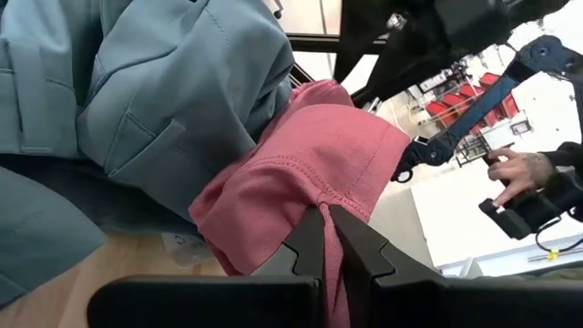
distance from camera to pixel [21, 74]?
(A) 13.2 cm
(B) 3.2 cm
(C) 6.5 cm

A

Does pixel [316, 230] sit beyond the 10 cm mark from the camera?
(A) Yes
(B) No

B

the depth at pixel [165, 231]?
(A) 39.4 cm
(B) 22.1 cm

B

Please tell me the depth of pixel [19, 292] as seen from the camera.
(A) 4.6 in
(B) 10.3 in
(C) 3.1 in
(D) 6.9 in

A

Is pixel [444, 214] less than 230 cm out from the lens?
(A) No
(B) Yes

A

